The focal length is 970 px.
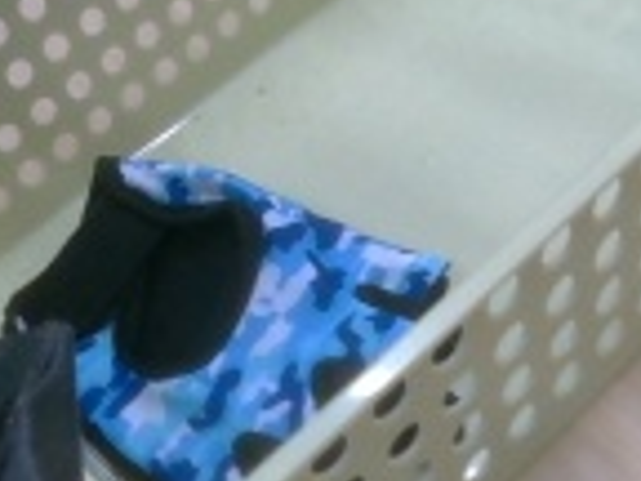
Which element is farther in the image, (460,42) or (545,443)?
(460,42)

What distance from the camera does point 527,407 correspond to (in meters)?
0.212

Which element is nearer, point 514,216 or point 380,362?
point 380,362

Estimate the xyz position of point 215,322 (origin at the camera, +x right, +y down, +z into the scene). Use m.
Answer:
(-0.027, 0.022, 0.250)

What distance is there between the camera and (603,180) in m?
0.175

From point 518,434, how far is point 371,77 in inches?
6.46

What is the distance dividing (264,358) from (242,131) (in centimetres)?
12.3

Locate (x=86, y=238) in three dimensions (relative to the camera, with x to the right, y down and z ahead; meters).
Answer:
(-0.066, 0.000, 0.274)

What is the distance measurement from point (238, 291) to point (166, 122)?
120mm

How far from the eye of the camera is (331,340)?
0.781 ft

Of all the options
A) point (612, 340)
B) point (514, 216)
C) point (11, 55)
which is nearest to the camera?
point (612, 340)

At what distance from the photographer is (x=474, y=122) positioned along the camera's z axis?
1.030 ft

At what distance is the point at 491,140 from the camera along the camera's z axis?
1.003ft

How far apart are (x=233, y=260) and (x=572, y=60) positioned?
0.137 meters

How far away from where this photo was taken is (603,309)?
0.213 metres

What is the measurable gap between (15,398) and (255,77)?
0.941ft

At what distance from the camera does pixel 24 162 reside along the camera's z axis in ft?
1.067

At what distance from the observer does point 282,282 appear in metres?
0.249

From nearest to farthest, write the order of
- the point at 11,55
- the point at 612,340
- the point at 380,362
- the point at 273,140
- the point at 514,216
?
the point at 380,362
the point at 612,340
the point at 514,216
the point at 11,55
the point at 273,140

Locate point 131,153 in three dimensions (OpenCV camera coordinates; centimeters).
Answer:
(-6.8, -3.1, 34.8)

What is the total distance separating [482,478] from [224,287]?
85mm

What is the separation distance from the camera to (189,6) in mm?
342

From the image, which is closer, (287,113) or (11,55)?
(11,55)
